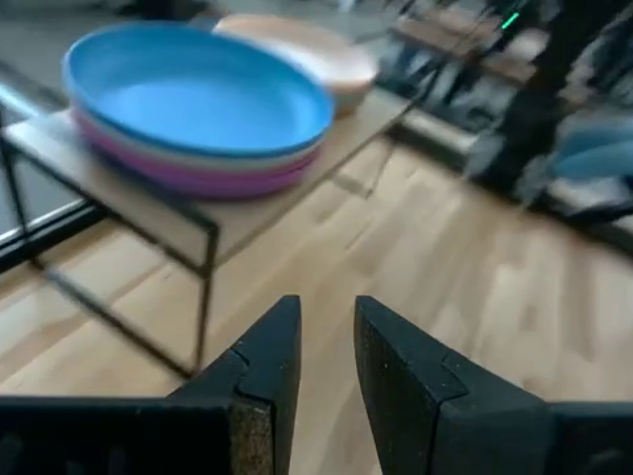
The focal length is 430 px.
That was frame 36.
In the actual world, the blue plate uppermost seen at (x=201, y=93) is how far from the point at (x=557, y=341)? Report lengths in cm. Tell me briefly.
That's roughly 48.0 centimetres.
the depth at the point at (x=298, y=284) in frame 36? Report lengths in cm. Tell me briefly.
Around 47.2 centimetres.
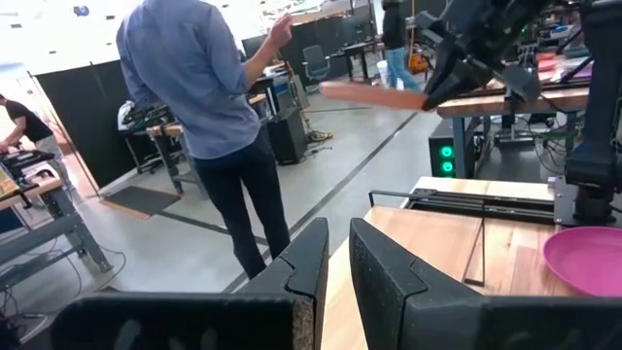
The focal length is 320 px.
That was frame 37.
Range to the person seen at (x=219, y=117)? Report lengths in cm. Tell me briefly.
The person seen at (x=219, y=117) sits about 133.6 centimetres away.
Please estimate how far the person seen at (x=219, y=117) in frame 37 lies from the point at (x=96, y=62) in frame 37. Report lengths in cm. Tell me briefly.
Approximately 445.9 centimetres.
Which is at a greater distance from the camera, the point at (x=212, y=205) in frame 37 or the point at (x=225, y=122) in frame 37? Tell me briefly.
It's the point at (x=212, y=205) in frame 37.
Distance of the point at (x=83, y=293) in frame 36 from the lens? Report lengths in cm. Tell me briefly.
Around 38.8 centimetres.
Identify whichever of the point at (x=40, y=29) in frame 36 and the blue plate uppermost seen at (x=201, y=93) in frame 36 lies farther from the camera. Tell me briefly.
The point at (x=40, y=29) in frame 36 is more distant.
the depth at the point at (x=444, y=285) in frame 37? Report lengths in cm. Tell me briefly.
6.2 centimetres from the camera.
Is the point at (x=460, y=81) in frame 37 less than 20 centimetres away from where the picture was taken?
no
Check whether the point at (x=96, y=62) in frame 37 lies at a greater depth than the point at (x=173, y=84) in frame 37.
yes
